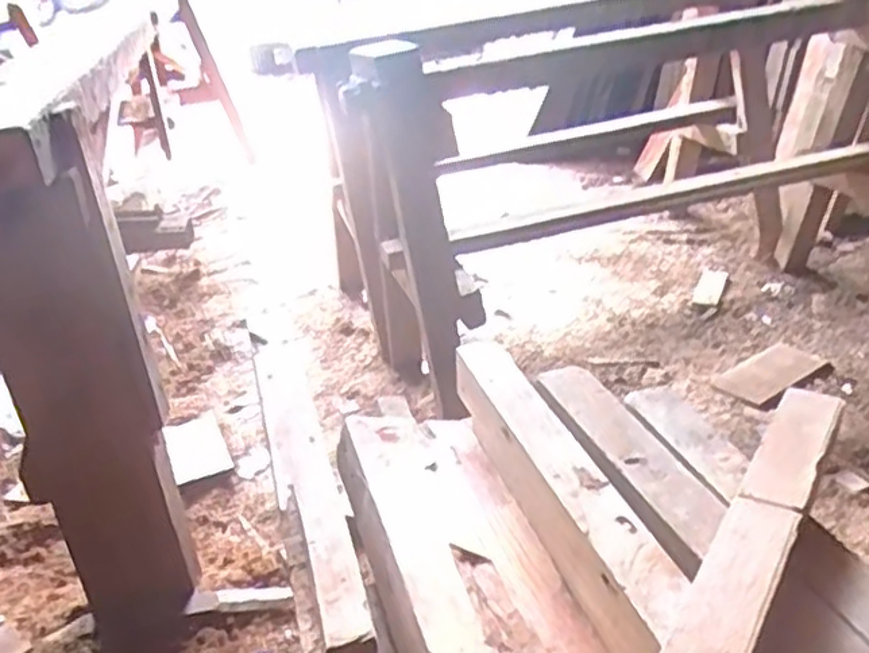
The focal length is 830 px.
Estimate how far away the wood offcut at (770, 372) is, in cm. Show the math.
Endpoints: (710, 384), (831, 365)
Real size ≈ 23.6 cm
Size in pixels = √((831 − 710)² + (384 − 365)²) = 122 px
Distance from the camera = focal length × real size / size in pixels = 830 × 23.6 / 122 = 160.6 cm
